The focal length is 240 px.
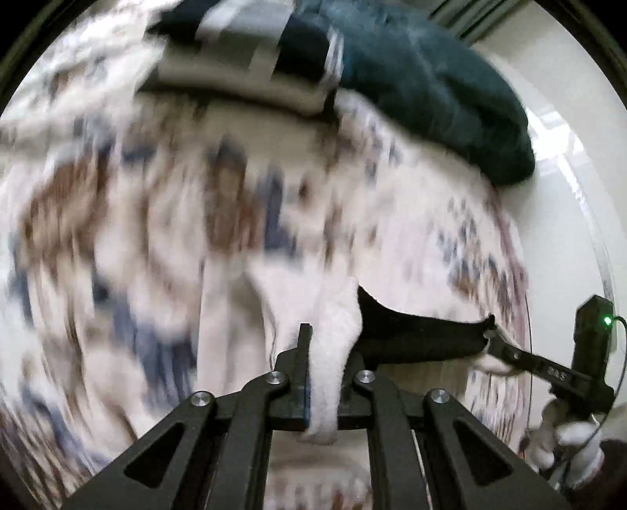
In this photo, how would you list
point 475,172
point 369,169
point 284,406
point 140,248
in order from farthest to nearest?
1. point 475,172
2. point 369,169
3. point 140,248
4. point 284,406

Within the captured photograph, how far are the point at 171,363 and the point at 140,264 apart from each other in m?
0.088

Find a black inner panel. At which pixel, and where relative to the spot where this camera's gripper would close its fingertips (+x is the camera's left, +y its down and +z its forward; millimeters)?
(415, 334), offset (-75, 16, 33)

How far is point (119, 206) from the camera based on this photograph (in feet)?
0.549

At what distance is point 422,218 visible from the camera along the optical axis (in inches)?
14.38

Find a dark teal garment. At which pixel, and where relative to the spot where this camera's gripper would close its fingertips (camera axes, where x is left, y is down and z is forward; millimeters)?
[431,90], offset (-250, -412, 239)

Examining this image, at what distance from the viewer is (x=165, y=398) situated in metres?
0.144

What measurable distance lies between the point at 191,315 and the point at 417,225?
33.4 cm

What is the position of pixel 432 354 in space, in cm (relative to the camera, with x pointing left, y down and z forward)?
(-9.0, 6.9, 16.3)

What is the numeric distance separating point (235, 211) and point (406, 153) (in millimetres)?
364

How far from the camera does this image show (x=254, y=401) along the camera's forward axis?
0.068 meters

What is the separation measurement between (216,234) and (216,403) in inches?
6.79

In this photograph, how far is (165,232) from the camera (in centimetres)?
18.6

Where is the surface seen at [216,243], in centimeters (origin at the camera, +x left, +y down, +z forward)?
(9.1, -2.1, 20.9)

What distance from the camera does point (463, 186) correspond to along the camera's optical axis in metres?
0.508

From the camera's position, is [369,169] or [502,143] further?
[502,143]

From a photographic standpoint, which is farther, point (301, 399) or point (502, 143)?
point (502, 143)

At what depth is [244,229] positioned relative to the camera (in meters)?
0.227

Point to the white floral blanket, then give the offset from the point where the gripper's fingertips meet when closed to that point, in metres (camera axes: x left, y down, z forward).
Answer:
(157, 235), offset (0.143, -0.062, 0.051)

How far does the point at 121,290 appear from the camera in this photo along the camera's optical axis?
0.151m
